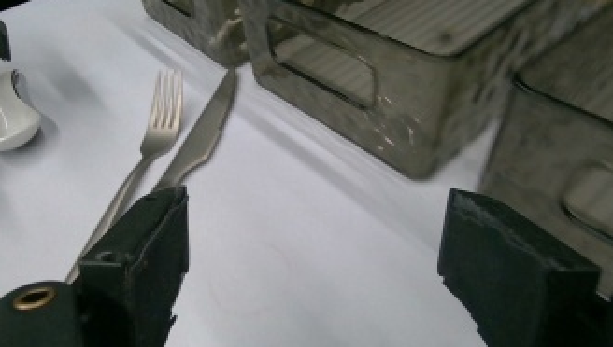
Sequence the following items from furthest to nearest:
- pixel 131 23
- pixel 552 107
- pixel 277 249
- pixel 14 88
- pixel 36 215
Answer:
pixel 131 23
pixel 14 88
pixel 36 215
pixel 277 249
pixel 552 107

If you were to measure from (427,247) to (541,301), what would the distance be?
128 mm

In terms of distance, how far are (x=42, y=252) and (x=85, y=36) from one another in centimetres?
25.0

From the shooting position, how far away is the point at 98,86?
1.040 feet

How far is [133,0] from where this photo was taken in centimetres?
41.8

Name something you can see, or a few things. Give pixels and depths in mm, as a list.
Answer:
- fork (150, 150): 257 mm

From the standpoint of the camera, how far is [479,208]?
3.48 inches

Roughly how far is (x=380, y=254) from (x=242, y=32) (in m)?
0.193

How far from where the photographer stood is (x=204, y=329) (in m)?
0.176

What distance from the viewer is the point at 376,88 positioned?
7.96 inches

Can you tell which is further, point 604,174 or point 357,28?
point 604,174

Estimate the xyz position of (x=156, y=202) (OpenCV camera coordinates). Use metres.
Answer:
(-0.034, 0.006, 0.088)

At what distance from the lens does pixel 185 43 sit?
34.8cm

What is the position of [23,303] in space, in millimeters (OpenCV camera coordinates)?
(-44, 20, 59)

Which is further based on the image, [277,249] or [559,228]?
[277,249]

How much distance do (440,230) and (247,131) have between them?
0.131 m

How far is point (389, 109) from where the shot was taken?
0.204 m

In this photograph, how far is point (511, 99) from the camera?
15.8 centimetres
